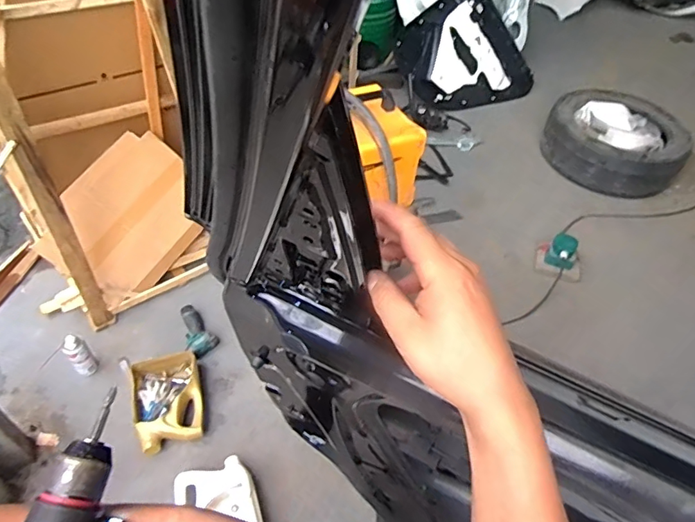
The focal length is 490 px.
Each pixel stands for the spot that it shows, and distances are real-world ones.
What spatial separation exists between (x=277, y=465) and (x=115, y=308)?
835 mm

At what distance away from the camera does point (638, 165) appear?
2.35 meters

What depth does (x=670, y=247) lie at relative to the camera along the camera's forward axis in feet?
7.72

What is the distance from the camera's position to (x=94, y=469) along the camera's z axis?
359 millimetres

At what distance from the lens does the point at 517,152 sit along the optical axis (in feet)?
8.91

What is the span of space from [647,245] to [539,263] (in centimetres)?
67.2

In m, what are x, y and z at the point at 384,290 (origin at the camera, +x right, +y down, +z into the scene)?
(0.024, 0.019, 0.319)

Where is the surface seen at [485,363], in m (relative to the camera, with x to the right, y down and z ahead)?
(0.079, 0.058, 0.279)

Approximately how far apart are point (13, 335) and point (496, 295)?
183.4 cm

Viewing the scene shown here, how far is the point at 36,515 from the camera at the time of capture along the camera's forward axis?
13.44 inches

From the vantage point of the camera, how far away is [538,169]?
2639mm

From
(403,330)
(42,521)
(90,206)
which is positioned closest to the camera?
(403,330)

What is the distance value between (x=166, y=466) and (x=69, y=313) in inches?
27.08

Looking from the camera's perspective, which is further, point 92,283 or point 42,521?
point 92,283

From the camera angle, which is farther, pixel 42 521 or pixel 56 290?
pixel 56 290

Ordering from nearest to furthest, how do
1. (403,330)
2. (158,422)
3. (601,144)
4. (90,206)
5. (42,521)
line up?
1. (403,330)
2. (42,521)
3. (158,422)
4. (90,206)
5. (601,144)

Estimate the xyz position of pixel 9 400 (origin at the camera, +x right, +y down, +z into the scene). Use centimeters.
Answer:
(-111.2, 45.8, 161.5)

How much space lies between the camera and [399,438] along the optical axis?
56.8cm

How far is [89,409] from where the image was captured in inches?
64.34

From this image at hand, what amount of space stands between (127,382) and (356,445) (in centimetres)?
125.5

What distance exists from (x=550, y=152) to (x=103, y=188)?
7.114ft

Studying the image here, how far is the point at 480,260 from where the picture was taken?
7.052 feet

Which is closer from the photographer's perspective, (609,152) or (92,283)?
(92,283)
